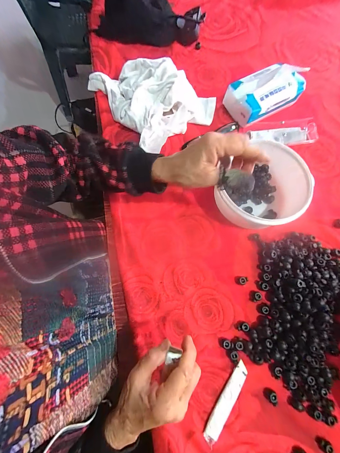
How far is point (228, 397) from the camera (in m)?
0.295
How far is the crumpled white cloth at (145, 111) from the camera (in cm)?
45.8
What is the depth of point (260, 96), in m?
0.415
